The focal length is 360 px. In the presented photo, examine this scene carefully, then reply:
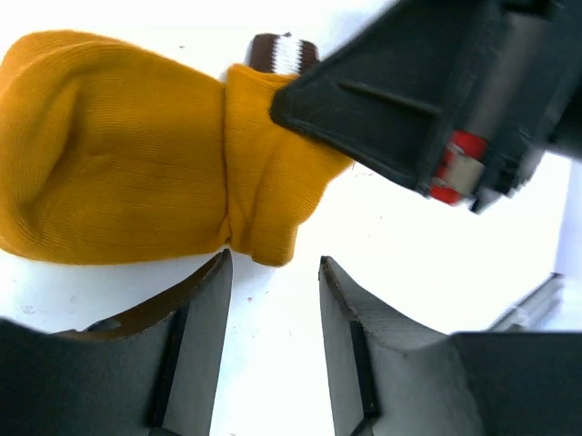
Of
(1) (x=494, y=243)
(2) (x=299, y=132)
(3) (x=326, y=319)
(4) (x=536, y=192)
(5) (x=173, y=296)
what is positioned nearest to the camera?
(5) (x=173, y=296)

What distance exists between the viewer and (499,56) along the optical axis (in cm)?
8.7

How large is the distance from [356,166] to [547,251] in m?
0.518

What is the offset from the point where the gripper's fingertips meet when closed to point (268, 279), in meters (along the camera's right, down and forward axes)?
(-0.006, 0.016, 0.053)

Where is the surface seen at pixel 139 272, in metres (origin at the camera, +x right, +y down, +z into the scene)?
(-0.065, 0.023, 0.154)

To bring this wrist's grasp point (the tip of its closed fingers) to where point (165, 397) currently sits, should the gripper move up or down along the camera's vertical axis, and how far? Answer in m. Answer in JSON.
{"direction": "down", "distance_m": 0.019}

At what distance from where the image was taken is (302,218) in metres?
0.155

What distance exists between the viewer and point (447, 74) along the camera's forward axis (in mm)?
111

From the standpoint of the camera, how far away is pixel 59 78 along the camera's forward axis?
0.107 metres

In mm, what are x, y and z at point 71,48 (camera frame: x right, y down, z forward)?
(-67, -53, 108)

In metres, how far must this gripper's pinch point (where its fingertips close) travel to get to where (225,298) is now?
0.026

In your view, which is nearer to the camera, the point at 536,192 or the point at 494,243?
the point at 494,243

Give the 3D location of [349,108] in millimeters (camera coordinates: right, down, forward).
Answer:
(23, -42, 133)

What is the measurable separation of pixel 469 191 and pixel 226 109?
0.339 ft

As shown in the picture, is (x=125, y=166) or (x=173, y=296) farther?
(x=125, y=166)

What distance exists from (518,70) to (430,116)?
1.26 inches

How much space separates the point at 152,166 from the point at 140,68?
0.119 ft

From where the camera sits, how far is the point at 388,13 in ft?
0.384

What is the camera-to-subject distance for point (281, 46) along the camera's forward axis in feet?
0.520

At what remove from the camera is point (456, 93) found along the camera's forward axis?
0.096 metres

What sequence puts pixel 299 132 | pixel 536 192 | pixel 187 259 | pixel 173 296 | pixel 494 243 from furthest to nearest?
pixel 536 192
pixel 494 243
pixel 187 259
pixel 299 132
pixel 173 296

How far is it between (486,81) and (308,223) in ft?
0.445

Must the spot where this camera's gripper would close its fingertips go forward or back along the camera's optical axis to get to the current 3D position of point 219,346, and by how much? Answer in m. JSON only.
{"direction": "back", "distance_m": 0.024}

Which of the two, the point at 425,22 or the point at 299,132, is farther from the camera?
the point at 299,132

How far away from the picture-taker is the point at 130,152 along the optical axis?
0.135 m

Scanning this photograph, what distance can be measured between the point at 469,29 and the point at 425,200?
0.667ft

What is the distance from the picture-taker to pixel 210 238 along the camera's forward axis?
165 millimetres
